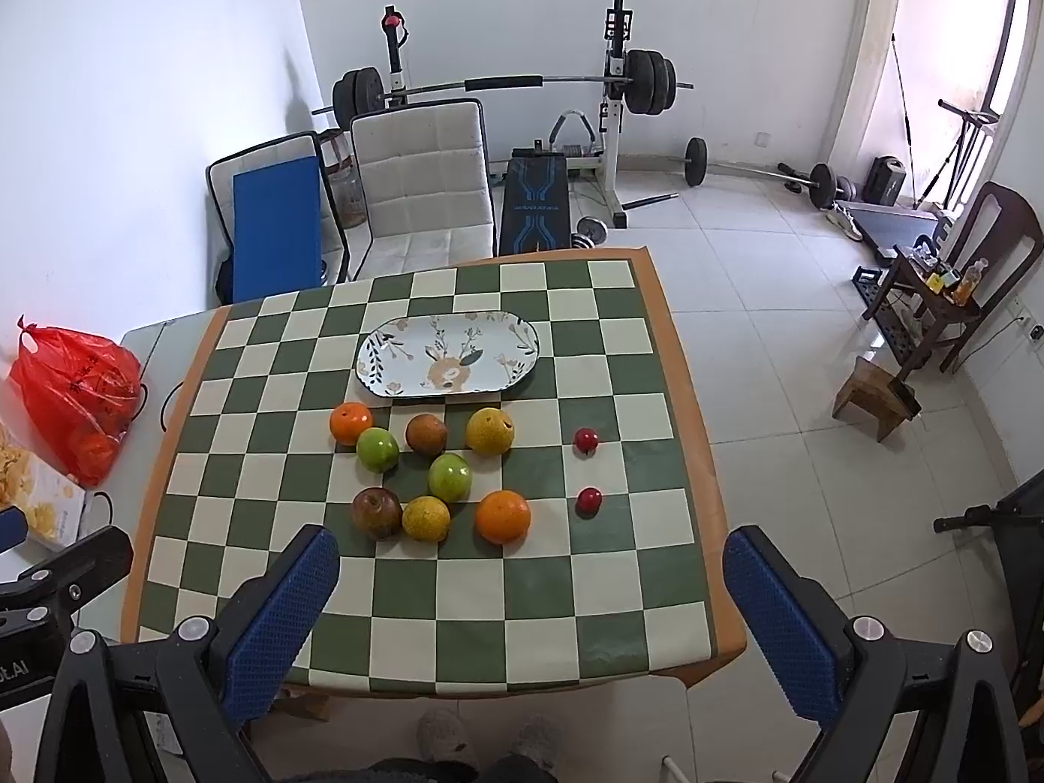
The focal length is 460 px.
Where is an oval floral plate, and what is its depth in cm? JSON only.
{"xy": [456, 351], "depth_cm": 71.1}
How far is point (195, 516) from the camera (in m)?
0.56
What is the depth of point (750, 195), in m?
2.34
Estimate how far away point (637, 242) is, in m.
2.04
